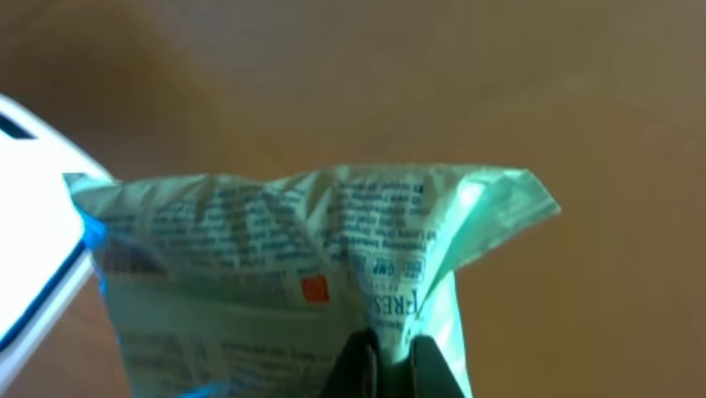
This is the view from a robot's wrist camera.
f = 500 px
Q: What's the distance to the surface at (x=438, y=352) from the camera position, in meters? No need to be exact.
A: roughly 0.08 meters
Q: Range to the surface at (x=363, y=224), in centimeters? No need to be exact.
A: roughly 10 centimeters
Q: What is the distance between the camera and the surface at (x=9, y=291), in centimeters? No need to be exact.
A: roughly 20 centimeters
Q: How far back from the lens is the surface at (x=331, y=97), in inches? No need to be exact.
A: roughly 10 inches
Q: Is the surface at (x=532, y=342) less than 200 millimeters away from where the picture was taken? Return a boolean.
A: false
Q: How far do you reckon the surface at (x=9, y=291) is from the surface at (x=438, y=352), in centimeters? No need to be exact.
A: roughly 19 centimeters
